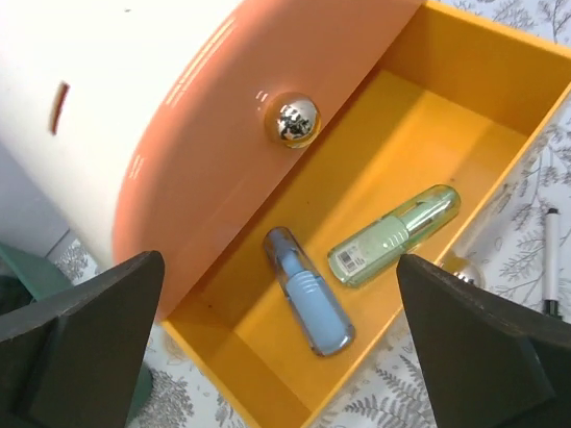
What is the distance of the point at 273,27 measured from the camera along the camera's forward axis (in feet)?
0.473

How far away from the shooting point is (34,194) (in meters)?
0.425

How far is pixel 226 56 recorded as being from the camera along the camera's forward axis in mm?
137

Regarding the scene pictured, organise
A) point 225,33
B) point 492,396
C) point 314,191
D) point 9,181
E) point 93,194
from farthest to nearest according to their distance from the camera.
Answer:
point 9,181
point 314,191
point 93,194
point 225,33
point 492,396

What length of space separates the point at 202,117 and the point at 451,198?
0.509 feet

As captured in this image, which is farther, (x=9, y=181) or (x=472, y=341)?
(x=9, y=181)

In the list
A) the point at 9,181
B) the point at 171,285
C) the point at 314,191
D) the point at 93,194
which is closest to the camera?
the point at 93,194

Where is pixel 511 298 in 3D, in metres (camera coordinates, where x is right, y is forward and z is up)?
(0.172, 0.309, -0.064)

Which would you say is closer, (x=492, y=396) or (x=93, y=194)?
(x=492, y=396)

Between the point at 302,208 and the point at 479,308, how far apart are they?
0.188 m

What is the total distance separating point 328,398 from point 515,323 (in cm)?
10.1

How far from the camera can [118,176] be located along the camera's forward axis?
0.144m

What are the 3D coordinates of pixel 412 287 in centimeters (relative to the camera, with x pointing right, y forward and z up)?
(4.2, 13.7, -2.5)

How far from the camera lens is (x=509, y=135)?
0.246 m

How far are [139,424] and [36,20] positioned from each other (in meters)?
0.333

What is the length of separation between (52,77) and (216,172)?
80 mm

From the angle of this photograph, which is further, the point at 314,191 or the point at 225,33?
the point at 314,191

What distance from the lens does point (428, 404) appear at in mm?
302

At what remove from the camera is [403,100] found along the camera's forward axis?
0.915 ft

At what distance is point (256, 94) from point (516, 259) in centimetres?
26.1

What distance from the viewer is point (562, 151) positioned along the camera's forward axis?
1.089 feet

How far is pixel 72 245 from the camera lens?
0.457 m

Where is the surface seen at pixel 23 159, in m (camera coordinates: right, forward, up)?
(-0.130, 0.201, 0.027)
